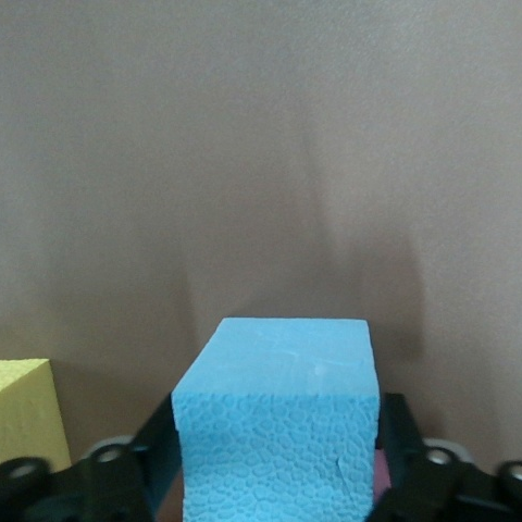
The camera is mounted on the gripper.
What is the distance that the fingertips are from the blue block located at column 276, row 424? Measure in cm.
5.4 cm
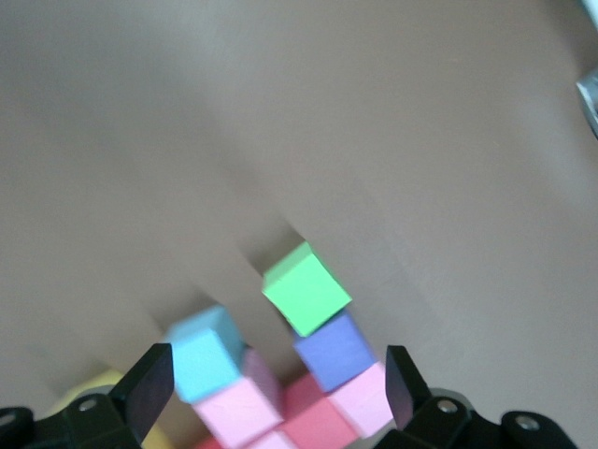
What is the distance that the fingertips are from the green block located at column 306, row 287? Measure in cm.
16.8 cm
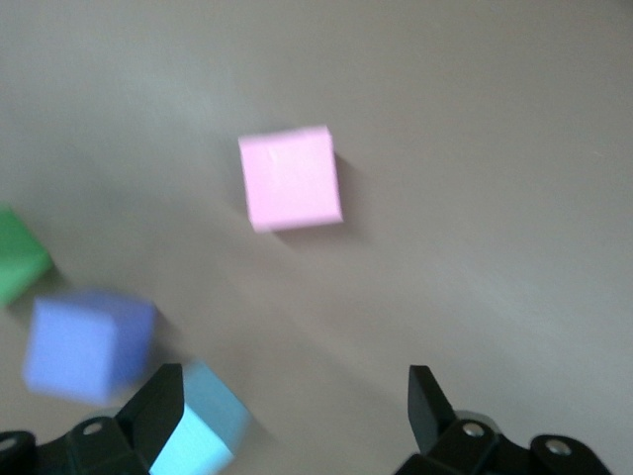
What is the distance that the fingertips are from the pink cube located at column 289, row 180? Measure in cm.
14.8 cm
